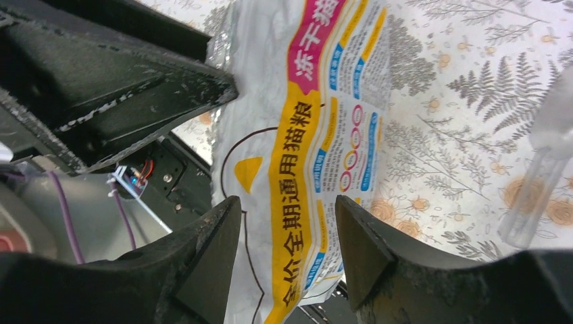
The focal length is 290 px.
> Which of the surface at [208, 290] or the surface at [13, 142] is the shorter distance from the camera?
surface at [208, 290]
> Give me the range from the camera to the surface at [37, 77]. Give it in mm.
118
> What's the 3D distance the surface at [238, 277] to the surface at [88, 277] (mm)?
138
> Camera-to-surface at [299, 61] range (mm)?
179
